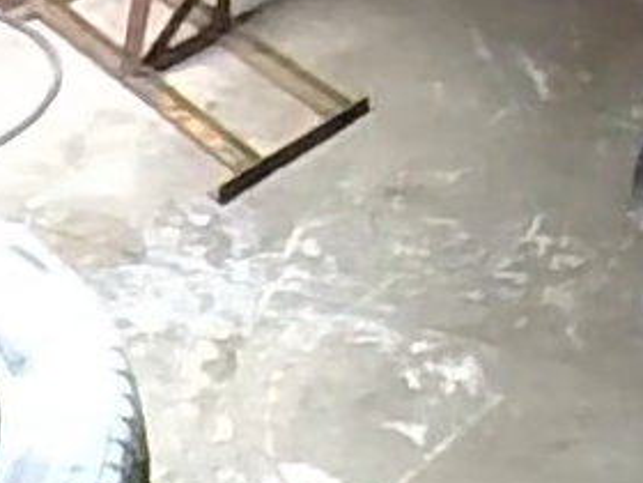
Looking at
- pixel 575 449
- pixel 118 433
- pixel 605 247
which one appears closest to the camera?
pixel 118 433

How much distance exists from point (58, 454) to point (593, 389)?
59.5cm

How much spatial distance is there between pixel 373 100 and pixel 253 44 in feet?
0.59

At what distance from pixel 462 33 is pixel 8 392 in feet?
2.97

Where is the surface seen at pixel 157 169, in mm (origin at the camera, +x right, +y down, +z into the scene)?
(-201, -89, 1875)

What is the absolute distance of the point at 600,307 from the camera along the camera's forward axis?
170.9 centimetres

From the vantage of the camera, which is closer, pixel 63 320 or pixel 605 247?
pixel 63 320

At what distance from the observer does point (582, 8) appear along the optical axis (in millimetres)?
2062

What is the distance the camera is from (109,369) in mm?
1427

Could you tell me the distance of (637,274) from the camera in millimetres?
1733

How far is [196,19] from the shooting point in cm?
204.0

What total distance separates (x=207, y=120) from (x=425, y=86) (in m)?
0.29

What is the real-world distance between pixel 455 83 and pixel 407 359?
18.92 inches

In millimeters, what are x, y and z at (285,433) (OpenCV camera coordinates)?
(-37, 200, 1601)

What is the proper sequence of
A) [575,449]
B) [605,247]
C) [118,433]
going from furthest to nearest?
[605,247], [575,449], [118,433]

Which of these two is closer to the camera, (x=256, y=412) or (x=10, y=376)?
(x=10, y=376)

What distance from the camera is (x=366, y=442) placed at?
5.212 feet

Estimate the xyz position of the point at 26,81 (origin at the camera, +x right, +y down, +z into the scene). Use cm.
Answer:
(-37.7, -20.4, 195.3)

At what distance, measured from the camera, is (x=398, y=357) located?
5.517 feet

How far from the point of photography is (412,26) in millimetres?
2083

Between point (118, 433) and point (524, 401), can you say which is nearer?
point (118, 433)

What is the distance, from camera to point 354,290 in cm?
175.5

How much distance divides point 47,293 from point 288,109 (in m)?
0.53
